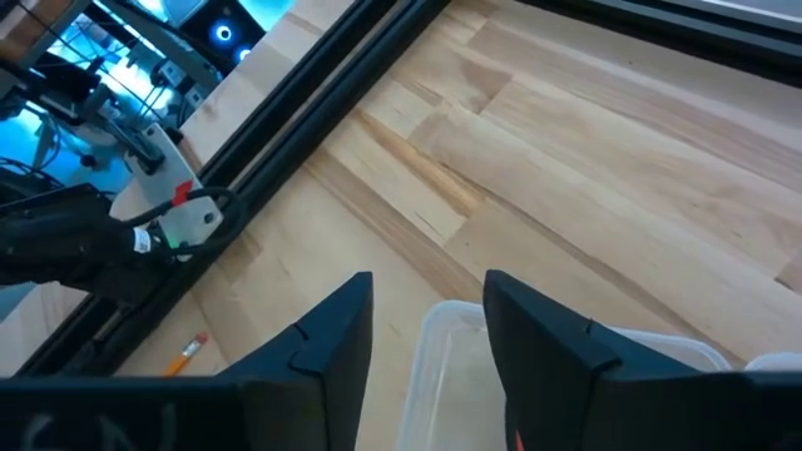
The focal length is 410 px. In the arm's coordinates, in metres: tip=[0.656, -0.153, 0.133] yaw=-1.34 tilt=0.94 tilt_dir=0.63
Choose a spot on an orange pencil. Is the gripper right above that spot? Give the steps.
Orange pencil: pixel (179, 362)
Where the gripper would land: (538, 363)
Offset right in the picture ≈ -0.265 m
Offset up in the picture ≈ 0.015 m
Picture right, in the arm's axes = (cos(yaw), sin(yaw)) = (cos(-1.34), sin(-1.34)) = (0.229, -0.973)
Picture up, in the arm's axes = (-sin(yaw), cos(yaw)) = (0.973, 0.229)
Move = offset right × picture right + offset up × picture up = -0.265 × (0.229, -0.973) + 0.015 × (0.973, 0.229) = (-0.046, 0.261) m
Goal = tip + move = (0.656, -0.153) + (-0.046, 0.261) = (0.610, 0.108) m
Length of the move = √((-0.046)² + 0.261²) = 0.265 m
Lined up (within 0.02 m)? 0.265 ≥ 0.02, so no
